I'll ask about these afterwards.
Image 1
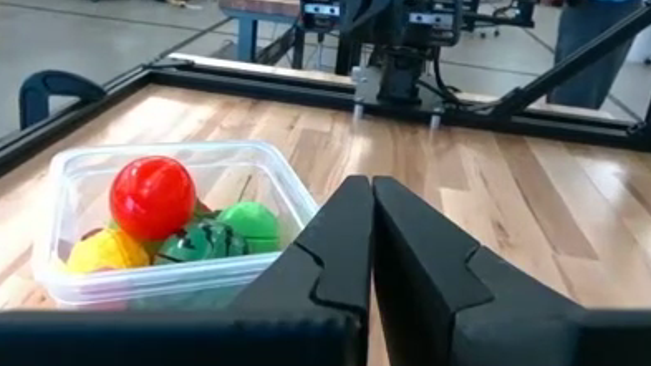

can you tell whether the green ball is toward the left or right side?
left
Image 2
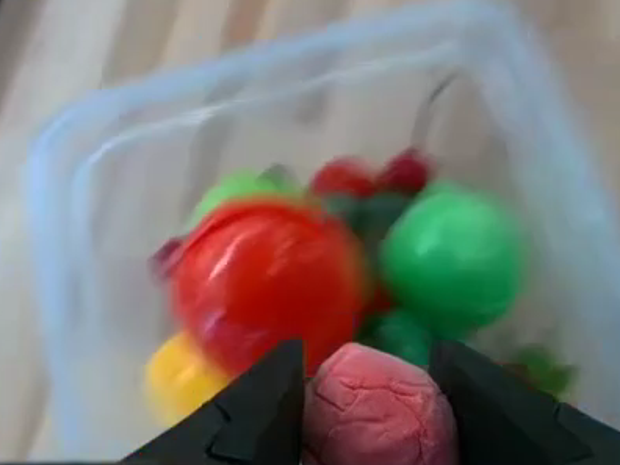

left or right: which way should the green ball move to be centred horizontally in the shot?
left
